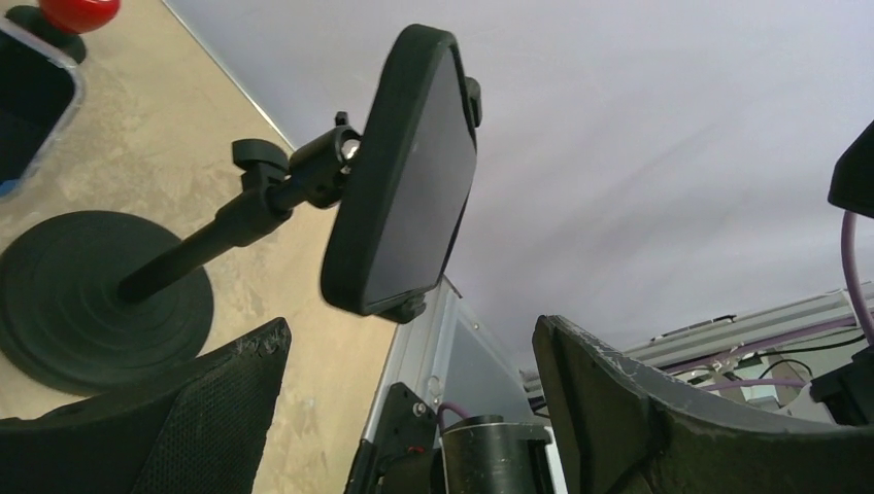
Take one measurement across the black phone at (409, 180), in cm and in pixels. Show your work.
Physical size: about 7.1 cm
Edges: (369, 314), (454, 37)
Size in the image = sqrt((454 - 369)^2 + (314 - 37)^2) = 290 px
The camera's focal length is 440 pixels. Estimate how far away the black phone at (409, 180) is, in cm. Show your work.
Depth = focal length * physical size / size in the image = 440 * 7.1 / 290 = 10.8 cm
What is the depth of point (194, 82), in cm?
38.3
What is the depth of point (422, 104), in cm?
10.1
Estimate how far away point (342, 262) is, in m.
0.099
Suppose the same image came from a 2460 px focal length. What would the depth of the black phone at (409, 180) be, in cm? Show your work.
Depth = focal length * physical size / size in the image = 2460 * 7.1 / 290 = 60.2 cm
